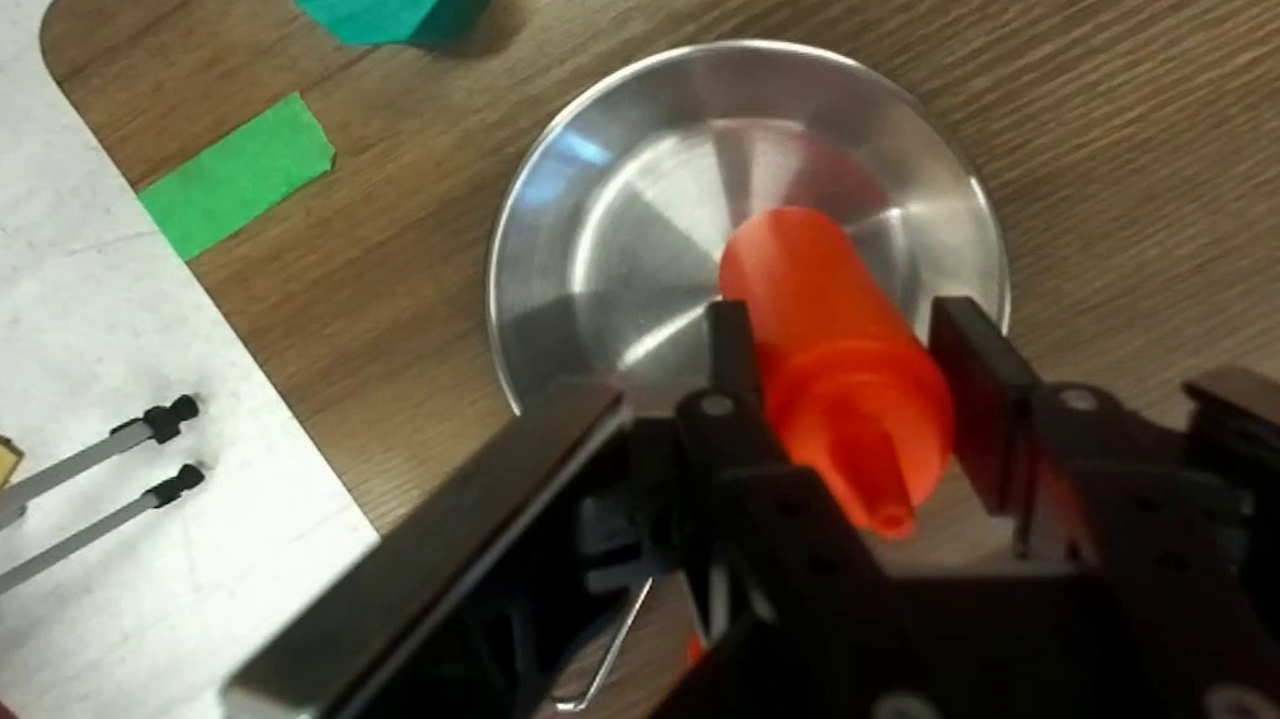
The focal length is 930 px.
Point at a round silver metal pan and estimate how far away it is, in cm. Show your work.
Position in the image: (636, 238)
Endpoints: (488, 256), (968, 166)
Size in the image = √((968 - 488)² + (256 - 166)²) = 488 px
Real size ≈ 12.9 cm
Depth = focal length × real size / size in the image = 930 × 12.9 / 488 = 24.6 cm
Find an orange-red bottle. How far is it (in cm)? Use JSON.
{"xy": [831, 352], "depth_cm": 14.5}
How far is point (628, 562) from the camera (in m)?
0.098
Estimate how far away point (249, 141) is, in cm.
27.4
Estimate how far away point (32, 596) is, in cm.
112.7
